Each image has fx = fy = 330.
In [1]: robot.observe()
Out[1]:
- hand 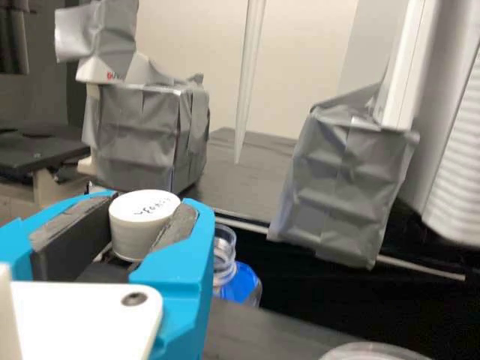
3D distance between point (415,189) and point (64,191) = 0.385 m
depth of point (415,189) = 0.292 m
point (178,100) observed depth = 0.317 m
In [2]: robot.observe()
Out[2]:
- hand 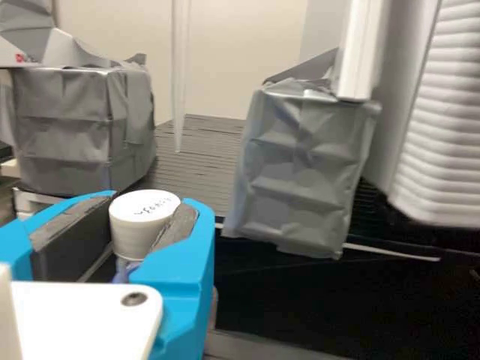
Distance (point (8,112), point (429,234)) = 0.386 m
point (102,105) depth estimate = 0.274 m
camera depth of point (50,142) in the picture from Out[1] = 0.420 m
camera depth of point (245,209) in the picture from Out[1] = 0.356 m
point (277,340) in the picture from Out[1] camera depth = 0.188 m
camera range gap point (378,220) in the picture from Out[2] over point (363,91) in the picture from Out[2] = 0.107 m
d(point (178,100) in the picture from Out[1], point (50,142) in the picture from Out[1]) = 0.210 m
